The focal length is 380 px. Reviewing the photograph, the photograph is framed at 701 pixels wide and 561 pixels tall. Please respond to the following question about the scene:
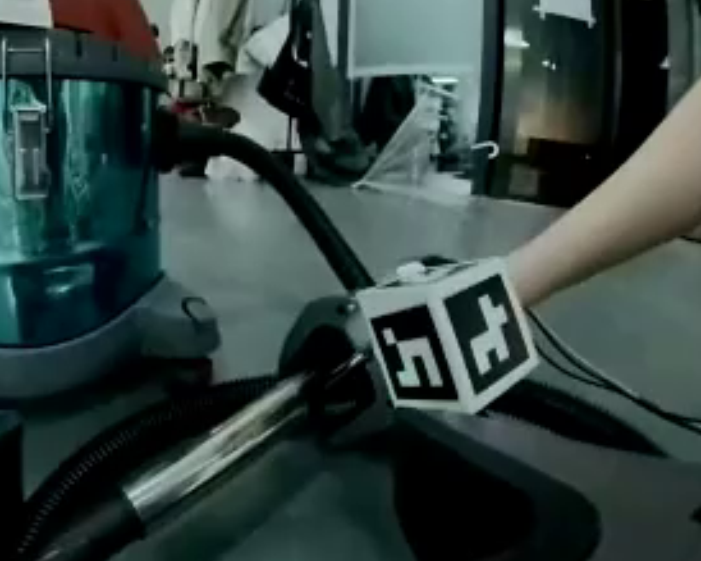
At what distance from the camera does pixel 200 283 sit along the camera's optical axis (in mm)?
642

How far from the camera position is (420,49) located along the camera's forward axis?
211.4 cm

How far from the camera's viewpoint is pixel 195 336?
14.09 inches

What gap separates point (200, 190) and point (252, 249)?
3.052 ft

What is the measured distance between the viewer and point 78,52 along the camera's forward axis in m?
0.212

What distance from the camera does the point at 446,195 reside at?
77.50 inches

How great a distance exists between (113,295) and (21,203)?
0.410 feet

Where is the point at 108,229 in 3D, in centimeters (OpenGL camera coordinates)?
(-20.8, 4.2, -29.0)

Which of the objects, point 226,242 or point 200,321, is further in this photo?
point 226,242

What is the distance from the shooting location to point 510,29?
5.958 ft

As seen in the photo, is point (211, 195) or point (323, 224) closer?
point (323, 224)

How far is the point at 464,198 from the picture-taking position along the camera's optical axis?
197.0 cm

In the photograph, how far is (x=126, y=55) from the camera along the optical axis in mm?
260

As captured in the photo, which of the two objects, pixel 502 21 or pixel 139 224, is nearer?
pixel 139 224

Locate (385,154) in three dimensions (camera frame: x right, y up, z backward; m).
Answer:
(0.183, 0.596, -1.859)

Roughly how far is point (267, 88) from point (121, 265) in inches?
71.28

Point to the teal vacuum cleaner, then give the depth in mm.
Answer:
(21, 172), 206 mm

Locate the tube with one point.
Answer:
(200, 464)

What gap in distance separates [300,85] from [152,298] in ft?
6.108
